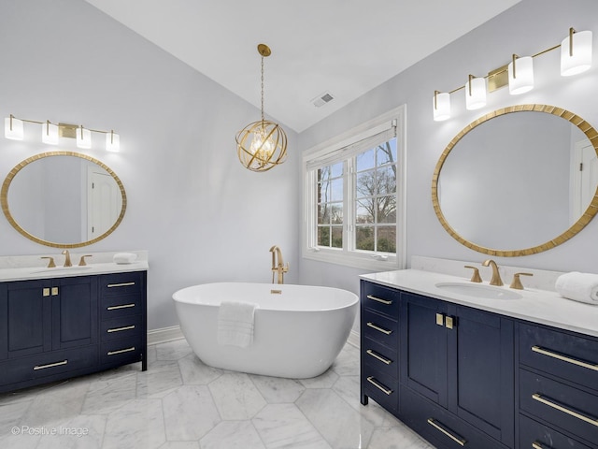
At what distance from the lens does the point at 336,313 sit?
2203 millimetres

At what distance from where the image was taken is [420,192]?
2316mm

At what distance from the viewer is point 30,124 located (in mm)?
2516

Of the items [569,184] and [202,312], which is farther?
[202,312]

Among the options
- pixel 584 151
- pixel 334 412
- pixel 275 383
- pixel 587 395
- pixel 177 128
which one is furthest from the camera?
pixel 177 128

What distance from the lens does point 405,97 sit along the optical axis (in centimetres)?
241

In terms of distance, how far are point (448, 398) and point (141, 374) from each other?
7.43 feet

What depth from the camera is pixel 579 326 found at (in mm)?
1056

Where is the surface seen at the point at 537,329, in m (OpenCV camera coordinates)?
(0.94, 0.41, 1.17)

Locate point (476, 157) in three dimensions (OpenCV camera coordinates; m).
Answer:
(1.15, -0.43, 1.93)

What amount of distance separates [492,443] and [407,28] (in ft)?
8.07

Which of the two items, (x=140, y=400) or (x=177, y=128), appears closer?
(x=140, y=400)

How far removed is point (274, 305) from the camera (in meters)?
3.02

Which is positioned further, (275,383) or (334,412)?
(275,383)

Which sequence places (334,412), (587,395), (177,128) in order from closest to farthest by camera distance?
(587,395) < (334,412) < (177,128)

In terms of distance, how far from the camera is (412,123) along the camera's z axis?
2357 millimetres

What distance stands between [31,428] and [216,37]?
316cm

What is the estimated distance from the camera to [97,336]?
2332mm

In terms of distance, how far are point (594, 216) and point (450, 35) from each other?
144cm

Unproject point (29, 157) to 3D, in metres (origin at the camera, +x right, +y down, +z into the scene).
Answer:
(-2.27, -0.56, 2.51)

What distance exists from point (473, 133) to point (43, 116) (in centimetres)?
341

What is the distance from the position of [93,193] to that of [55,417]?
5.82 feet

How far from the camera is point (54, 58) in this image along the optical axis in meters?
2.61
